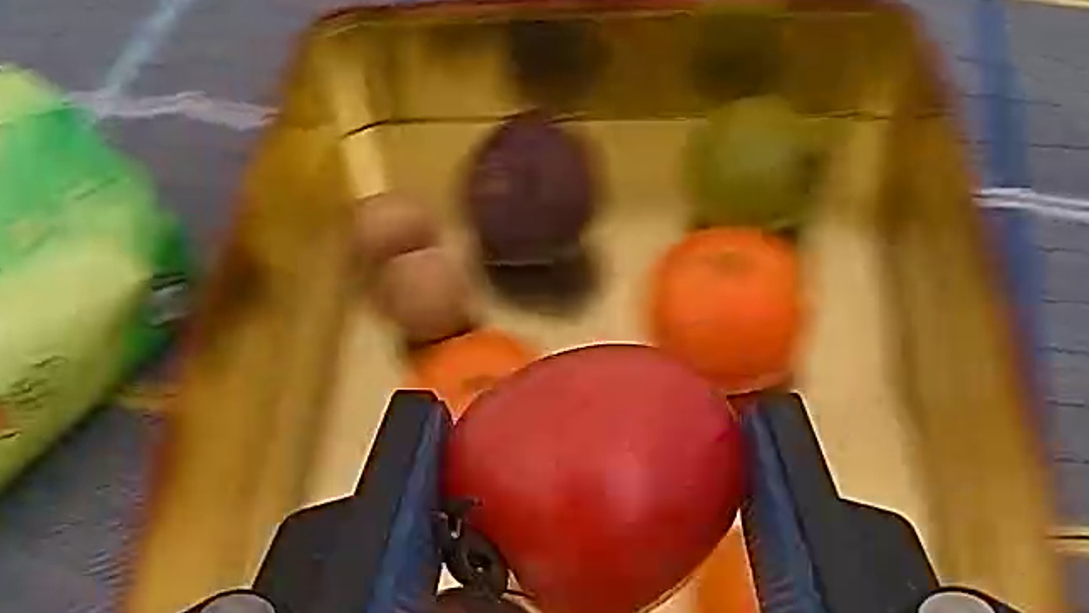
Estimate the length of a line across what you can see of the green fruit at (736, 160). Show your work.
Actual size ~ 3.6 cm
Opposite edges: (687, 156), (822, 169)
Size in pixels = sqrt((822 - 687)**2 + (169 - 156)**2) = 136 px
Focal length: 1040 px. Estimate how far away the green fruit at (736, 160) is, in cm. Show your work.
Depth = focal length * actual size / size in pixels = 1040 * 3.6 / 136 = 27.5 cm
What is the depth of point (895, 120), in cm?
29.4
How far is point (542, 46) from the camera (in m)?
0.303
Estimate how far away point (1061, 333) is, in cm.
26.0
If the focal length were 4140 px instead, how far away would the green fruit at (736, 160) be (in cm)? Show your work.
Depth = focal length * actual size / size in pixels = 4140 * 3.6 / 136 = 109.6 cm
